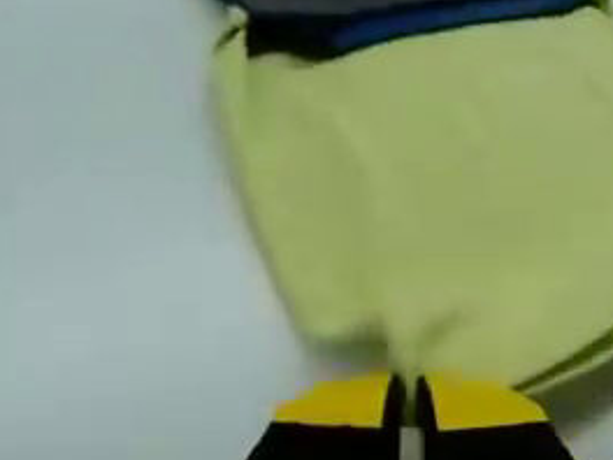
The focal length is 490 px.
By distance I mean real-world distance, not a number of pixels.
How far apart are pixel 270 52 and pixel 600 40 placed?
0.833 feet

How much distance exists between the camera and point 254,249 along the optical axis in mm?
198

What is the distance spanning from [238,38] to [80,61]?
3.54 inches

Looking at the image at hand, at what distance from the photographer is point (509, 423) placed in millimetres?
83

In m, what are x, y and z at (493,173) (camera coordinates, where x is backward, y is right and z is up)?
(-0.225, 0.090, 0.027)

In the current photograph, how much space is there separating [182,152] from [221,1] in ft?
0.364

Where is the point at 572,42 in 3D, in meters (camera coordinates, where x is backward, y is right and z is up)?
(-0.298, 0.188, 0.133)

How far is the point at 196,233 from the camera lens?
19.9 centimetres

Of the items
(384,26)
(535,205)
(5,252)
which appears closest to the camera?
(5,252)

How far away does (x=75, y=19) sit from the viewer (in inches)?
9.96

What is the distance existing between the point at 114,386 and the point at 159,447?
2.7 cm

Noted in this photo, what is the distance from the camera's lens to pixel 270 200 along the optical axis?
20.7 cm

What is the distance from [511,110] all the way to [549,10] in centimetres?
13.2

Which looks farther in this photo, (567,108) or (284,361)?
(567,108)

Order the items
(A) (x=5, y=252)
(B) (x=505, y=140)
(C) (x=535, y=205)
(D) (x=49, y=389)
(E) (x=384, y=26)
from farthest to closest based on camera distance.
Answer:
(E) (x=384, y=26)
(B) (x=505, y=140)
(C) (x=535, y=205)
(A) (x=5, y=252)
(D) (x=49, y=389)

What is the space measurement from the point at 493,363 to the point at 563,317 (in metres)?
0.036

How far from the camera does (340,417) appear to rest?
9.5 cm

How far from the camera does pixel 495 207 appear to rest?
0.213m

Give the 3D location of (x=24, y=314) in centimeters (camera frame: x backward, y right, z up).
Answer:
(-17.2, -11.4, -3.6)

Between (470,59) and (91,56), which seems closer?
(91,56)

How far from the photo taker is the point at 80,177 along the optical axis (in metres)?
0.205

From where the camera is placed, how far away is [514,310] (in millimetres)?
152

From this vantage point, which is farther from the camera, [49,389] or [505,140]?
[505,140]
